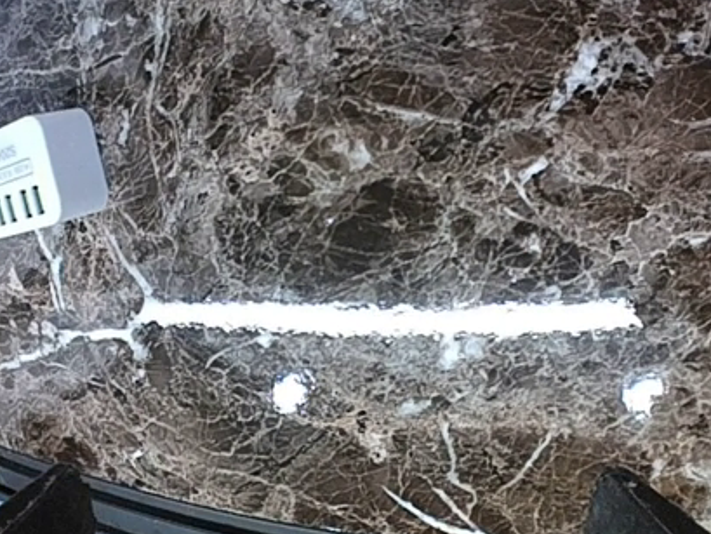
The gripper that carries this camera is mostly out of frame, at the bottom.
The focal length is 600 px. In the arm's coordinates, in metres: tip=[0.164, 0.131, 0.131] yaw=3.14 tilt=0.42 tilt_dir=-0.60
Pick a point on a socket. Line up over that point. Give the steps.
Socket: at (33, 174)
Going straight down, the gripper lands at: (464, 281)
Offset right in the image ≈ -0.176 m
Offset up in the image ≈ 0.036 m
Image right, in the arm's axes = (cos(yaw), sin(yaw)) = (cos(3.14), sin(3.14)) = (-1.000, 0.002)
Image up, in the arm's axes = (-sin(yaw), cos(yaw)) = (-0.002, -1.000)
Move = offset right × image right + offset up × image up = -0.176 × (-1.000, 0.002) + 0.036 × (-0.002, -1.000) = (0.176, -0.036) m
Goal = tip + move = (0.164, 0.131) + (0.176, -0.036) = (0.340, 0.095) m
Distance to move = √(0.176² + (-0.036)²) = 0.180 m
Lined up before the move (within 0.02 m)? 0.180 ≥ 0.02, so no
